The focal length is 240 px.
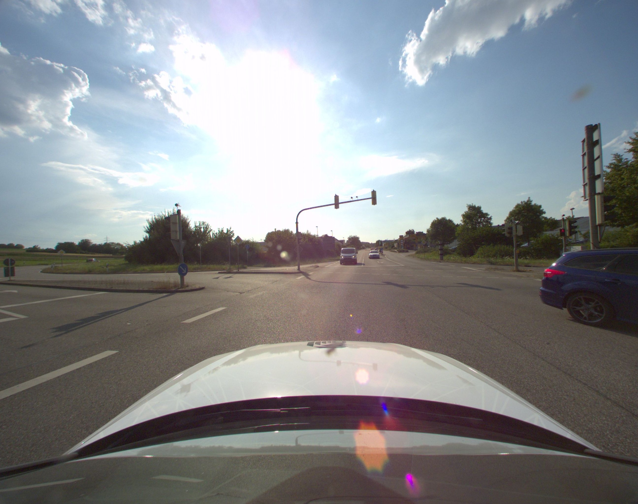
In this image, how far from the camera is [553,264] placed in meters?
5.34

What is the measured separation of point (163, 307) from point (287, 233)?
33.2m

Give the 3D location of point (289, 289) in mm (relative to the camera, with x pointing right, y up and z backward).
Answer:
(-1459, -1628, -10144)

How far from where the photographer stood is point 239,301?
769 cm

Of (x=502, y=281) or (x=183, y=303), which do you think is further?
(x=502, y=281)

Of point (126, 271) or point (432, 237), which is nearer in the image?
point (126, 271)

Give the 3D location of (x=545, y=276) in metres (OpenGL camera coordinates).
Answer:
(4.98, -0.57, -5.36)

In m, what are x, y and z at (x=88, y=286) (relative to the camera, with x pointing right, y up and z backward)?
(-12.42, -1.88, -12.62)

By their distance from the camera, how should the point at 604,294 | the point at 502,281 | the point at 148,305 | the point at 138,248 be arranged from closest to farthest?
1. the point at 604,294
2. the point at 148,305
3. the point at 502,281
4. the point at 138,248

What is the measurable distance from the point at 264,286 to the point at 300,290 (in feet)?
8.92

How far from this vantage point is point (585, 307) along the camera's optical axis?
15.4ft

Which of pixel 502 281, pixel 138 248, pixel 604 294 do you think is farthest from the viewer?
pixel 138 248

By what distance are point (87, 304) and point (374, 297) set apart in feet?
32.1

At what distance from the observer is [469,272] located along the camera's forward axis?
15001 millimetres

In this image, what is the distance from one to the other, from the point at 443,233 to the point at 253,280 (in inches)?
2022

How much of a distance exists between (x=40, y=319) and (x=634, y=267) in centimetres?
1322

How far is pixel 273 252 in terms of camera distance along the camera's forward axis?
3841cm

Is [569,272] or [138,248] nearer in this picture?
[569,272]

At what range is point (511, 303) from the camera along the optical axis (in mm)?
6527

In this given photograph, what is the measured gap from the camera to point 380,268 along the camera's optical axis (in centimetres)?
1966

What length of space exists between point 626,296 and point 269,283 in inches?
455

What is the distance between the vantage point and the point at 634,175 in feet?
44.7

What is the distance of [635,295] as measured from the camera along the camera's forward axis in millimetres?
4057
